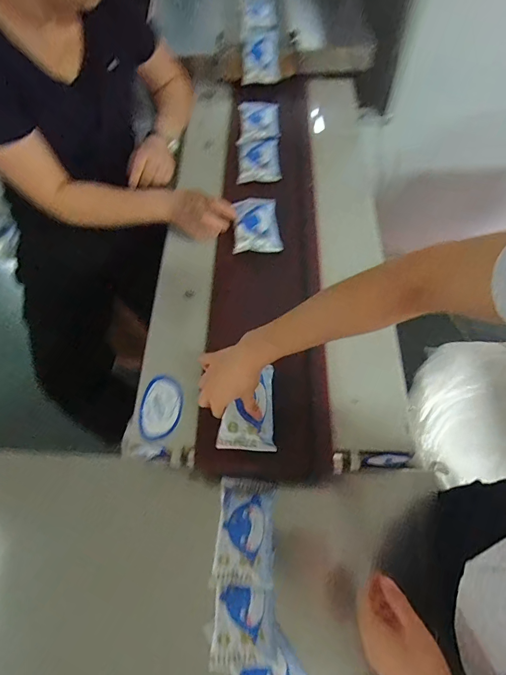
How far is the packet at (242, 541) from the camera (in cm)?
56.3
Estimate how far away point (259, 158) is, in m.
0.849
